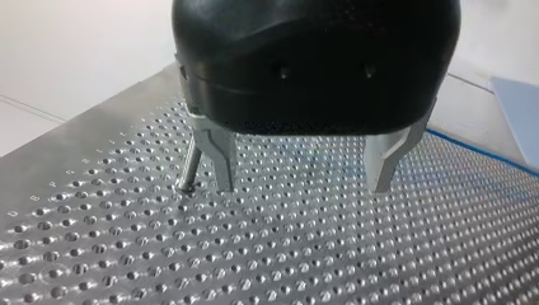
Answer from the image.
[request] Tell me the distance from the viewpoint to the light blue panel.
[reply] 105.5 centimetres
